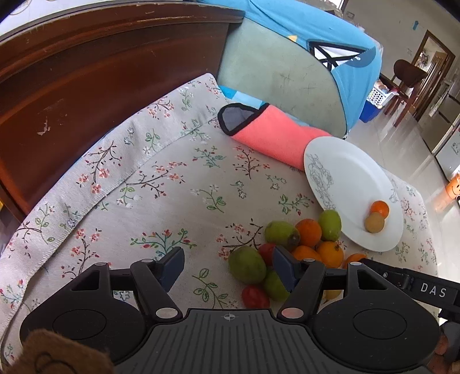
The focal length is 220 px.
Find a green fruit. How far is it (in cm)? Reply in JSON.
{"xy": [246, 265], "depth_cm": 16.8}
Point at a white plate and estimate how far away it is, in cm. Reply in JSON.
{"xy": [345, 179], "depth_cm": 29.5}
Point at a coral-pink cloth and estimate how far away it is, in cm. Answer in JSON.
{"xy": [272, 134], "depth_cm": 28.9}
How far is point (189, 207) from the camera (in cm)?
21.3
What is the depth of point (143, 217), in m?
0.195
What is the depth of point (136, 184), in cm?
21.7
